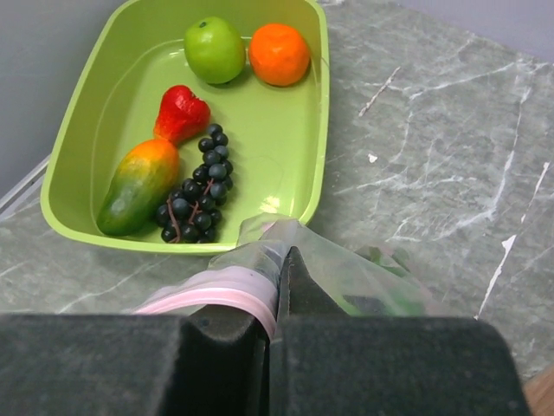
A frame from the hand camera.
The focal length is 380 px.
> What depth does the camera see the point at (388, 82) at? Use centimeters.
Roughly 50.1 centimeters from the viewpoint.
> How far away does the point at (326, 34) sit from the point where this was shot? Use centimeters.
Maybe 43.8 centimeters.
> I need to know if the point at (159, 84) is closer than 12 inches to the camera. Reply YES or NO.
NO
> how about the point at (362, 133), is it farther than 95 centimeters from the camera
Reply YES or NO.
NO
